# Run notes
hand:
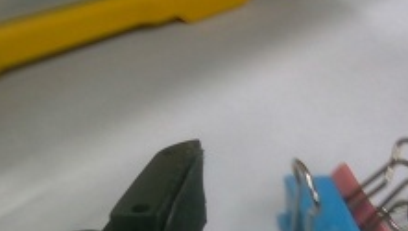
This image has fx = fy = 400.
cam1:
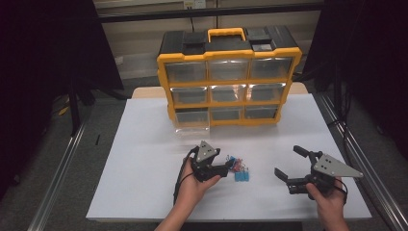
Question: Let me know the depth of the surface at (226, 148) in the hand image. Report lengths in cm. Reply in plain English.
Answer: Approximately 18.5 cm.

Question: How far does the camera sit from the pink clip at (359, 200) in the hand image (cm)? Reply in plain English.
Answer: Estimated at 13.8 cm.

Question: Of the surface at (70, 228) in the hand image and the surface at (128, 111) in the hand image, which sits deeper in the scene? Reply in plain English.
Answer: The surface at (128, 111) in the hand image sits farther back.

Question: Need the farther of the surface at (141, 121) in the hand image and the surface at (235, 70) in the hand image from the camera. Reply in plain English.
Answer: Looks like the surface at (235, 70) in the hand image.

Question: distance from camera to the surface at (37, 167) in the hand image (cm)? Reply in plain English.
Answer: It's about 17.6 cm away.

